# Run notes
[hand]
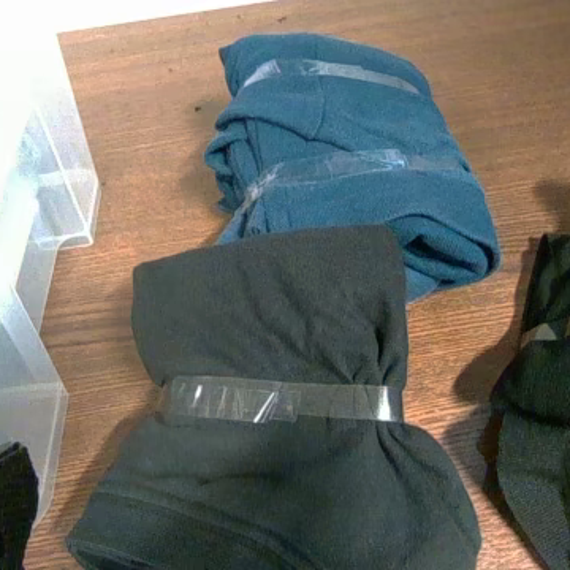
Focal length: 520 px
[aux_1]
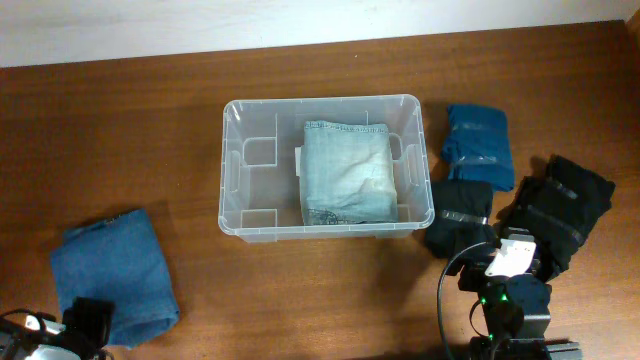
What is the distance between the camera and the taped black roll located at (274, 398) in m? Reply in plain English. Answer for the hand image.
The depth of the taped black roll located at (274, 398) is 0.194 m.

